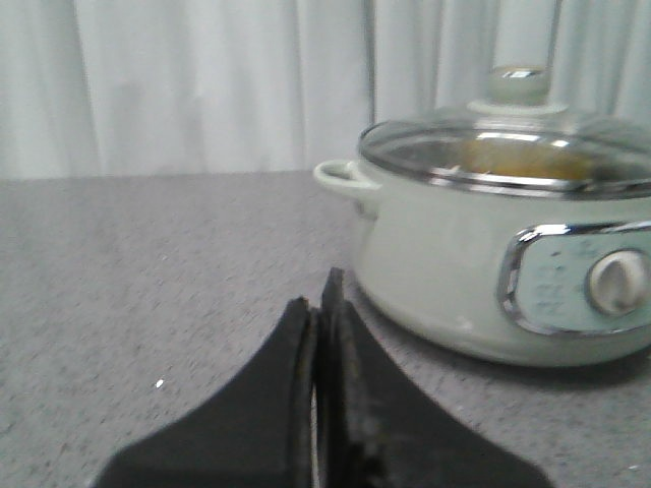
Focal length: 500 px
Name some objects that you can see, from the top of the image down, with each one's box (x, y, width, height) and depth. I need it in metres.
1. white curtain: [0, 0, 651, 178], 0.725 m
2. white slow cooker: [314, 67, 337, 299], 0.290 m

